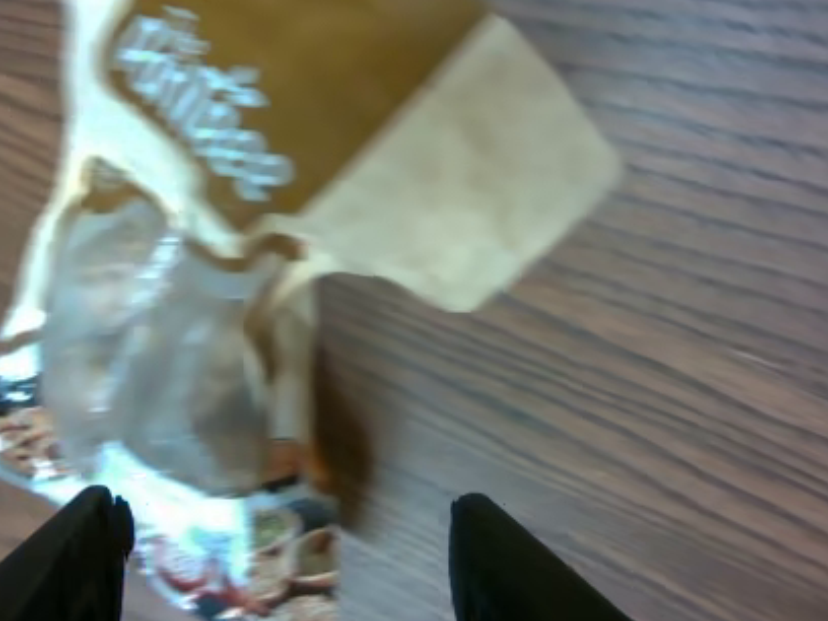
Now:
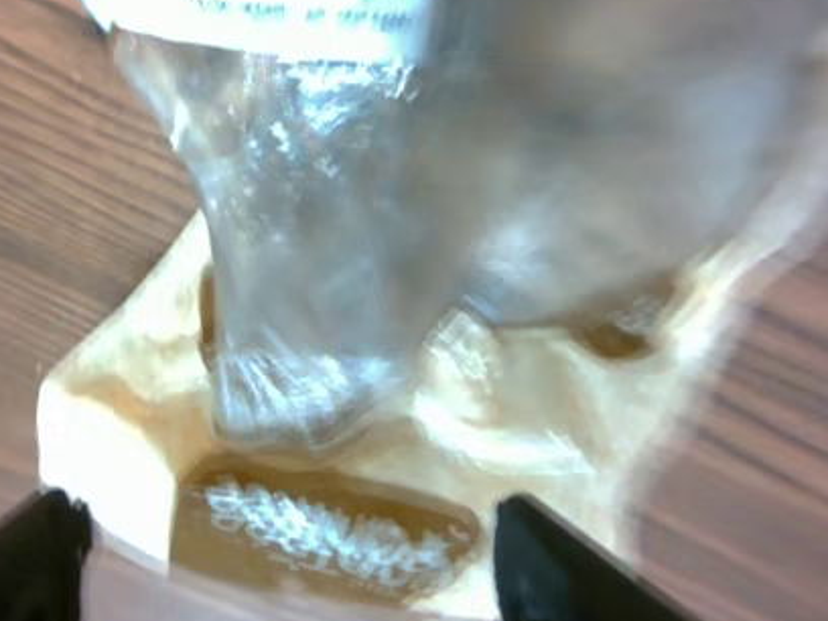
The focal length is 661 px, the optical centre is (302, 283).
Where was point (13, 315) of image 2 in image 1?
hidden
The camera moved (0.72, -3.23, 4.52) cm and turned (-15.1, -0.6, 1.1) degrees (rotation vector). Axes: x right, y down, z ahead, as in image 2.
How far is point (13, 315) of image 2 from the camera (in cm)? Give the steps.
Same point in image 1: hidden, so can't triangulate
Estimated depth: about 20.1 cm
